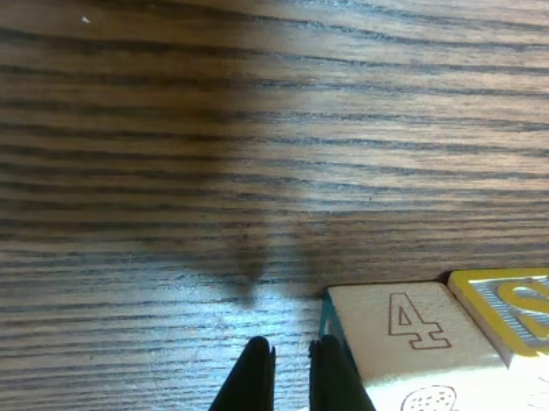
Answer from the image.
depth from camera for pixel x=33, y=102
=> around 80 millimeters
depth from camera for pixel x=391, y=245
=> around 103 millimeters
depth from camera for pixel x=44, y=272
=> around 96 millimeters
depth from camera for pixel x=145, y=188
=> around 90 millimeters
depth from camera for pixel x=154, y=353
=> around 109 millimeters
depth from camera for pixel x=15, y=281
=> around 96 millimeters
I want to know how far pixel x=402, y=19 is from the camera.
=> around 81 millimeters
